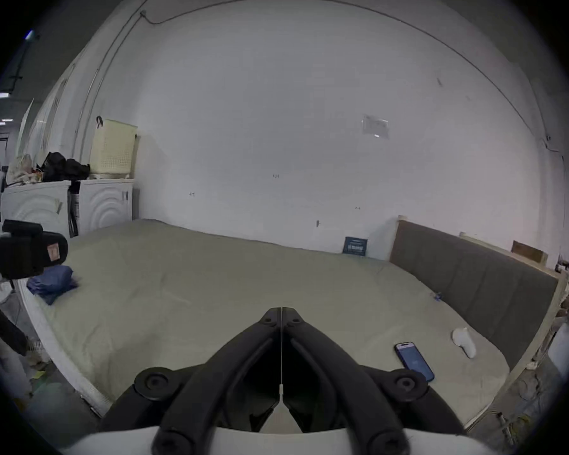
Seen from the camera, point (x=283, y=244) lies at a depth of 1309 millimetres.
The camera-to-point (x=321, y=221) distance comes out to 1268 millimetres.
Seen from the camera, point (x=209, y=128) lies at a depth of 1197 millimetres.
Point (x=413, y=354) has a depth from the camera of 327 millimetres.
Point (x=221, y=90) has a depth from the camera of 1131 millimetres.
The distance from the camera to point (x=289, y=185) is 1240 millimetres.
